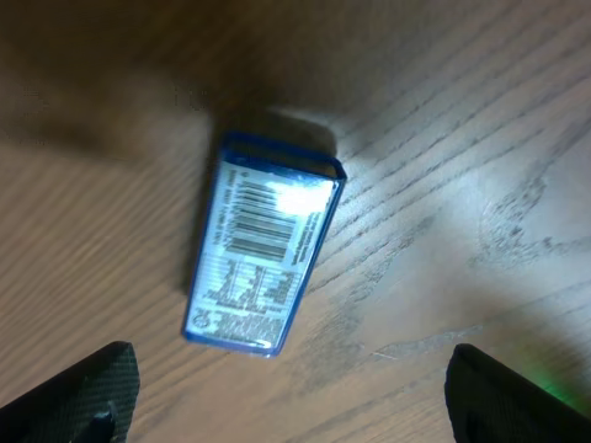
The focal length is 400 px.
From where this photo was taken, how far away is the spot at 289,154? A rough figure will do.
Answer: It's roughly 0.13 m from the lens.
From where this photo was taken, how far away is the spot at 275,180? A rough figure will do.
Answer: It's roughly 0.12 m from the lens.
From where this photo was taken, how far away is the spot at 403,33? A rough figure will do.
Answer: It's roughly 0.12 m from the lens.
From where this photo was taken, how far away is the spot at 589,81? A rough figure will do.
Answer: It's roughly 0.13 m from the lens.
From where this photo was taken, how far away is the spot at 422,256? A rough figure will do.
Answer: It's roughly 0.16 m from the lens.
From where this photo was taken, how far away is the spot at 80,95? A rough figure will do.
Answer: It's roughly 0.12 m from the lens.
